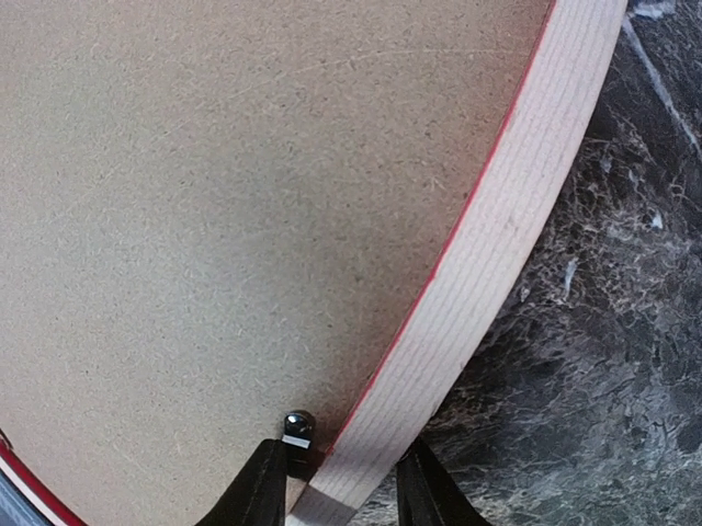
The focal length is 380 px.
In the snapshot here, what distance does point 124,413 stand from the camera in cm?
10.9

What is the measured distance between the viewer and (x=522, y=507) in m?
0.096

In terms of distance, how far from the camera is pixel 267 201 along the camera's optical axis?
3.54 inches

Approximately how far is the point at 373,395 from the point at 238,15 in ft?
0.331

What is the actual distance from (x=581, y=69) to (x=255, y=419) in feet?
0.395

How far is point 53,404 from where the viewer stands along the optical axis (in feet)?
0.387

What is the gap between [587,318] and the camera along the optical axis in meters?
0.085

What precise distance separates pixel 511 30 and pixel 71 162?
0.134m

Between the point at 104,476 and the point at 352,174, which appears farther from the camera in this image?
the point at 104,476

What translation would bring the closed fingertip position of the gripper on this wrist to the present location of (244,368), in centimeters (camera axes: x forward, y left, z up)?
(0.4, 2.7, 2.3)

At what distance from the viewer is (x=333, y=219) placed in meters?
0.088

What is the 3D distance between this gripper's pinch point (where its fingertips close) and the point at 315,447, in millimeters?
8

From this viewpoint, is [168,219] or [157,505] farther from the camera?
[157,505]

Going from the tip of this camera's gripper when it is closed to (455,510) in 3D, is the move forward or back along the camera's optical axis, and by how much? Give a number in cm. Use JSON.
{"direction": "back", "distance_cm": 3.6}

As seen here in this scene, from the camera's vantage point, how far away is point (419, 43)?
7.8 centimetres

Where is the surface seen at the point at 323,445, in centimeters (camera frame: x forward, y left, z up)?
(9.6, 0.5, -5.1)

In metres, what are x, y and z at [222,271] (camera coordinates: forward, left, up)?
(0.095, 0.031, -0.002)

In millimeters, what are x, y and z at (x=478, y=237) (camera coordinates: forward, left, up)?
(69, -26, 5)

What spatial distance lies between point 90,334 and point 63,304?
1.7 cm

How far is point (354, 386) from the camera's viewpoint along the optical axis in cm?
9.3

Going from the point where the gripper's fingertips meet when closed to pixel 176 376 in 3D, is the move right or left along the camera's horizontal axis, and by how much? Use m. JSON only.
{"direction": "left", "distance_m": 0.050}

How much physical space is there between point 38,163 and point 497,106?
146 millimetres

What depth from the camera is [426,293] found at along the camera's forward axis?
7.2 cm

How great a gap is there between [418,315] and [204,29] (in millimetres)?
93
